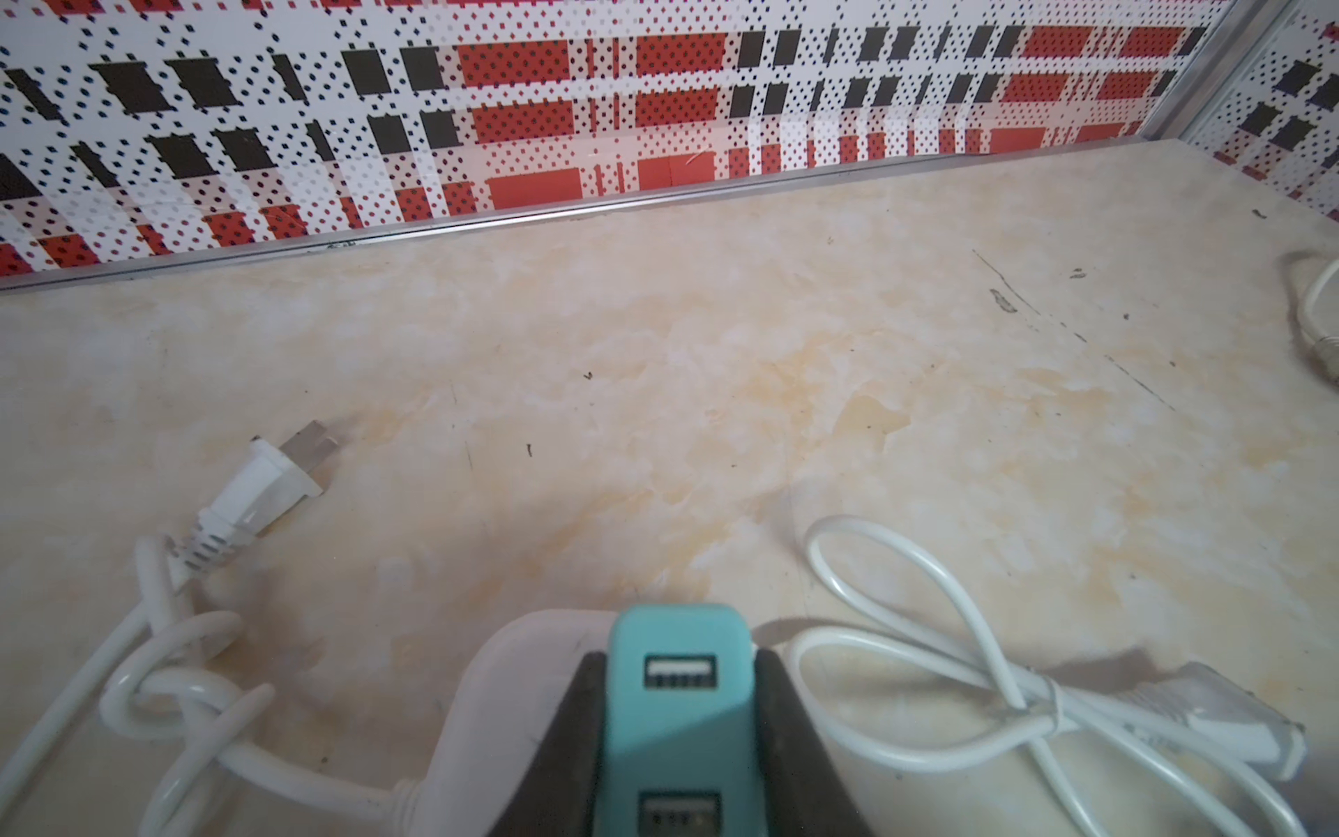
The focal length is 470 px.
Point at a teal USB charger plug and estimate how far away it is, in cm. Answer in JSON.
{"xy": [681, 777], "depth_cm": 7.4}
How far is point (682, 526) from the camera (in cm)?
19.4
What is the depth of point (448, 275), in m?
0.275
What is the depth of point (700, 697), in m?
0.078
